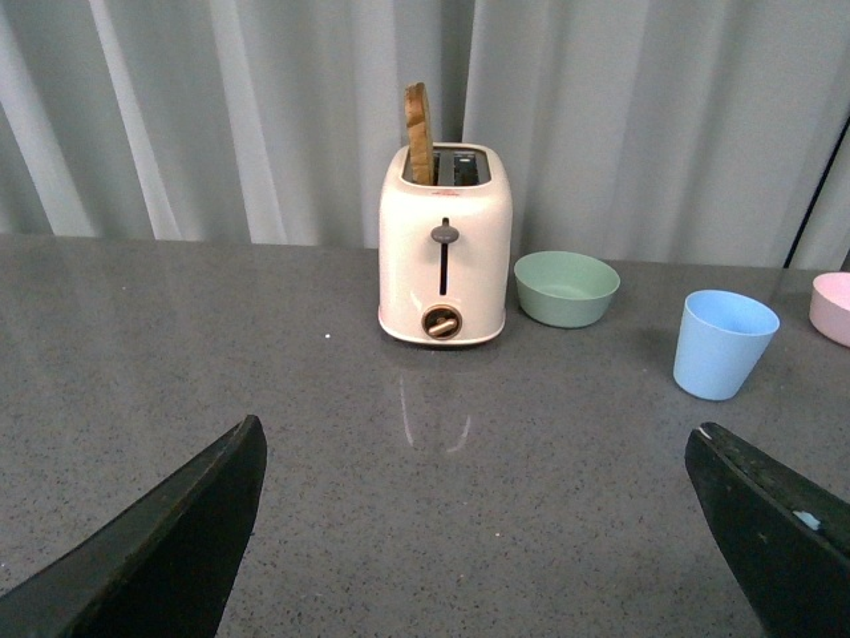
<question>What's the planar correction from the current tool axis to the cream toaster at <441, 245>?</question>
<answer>right by 0.7 cm, then down by 10.6 cm</answer>
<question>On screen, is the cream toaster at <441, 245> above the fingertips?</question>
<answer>yes</answer>
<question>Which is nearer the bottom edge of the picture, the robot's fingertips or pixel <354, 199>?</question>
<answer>the robot's fingertips</answer>
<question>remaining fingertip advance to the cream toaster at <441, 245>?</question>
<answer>37.2 cm</answer>
